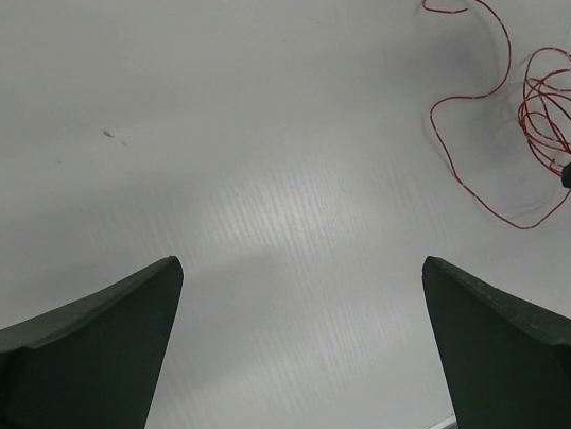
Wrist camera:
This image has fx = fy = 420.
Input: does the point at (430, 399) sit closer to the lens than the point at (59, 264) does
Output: No
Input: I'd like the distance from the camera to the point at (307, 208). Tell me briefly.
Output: Maybe 29.0 centimetres.
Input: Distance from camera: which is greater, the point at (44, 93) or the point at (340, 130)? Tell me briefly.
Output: The point at (340, 130).
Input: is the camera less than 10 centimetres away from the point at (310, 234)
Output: No
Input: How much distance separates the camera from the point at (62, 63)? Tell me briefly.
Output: Approximately 25.9 centimetres.
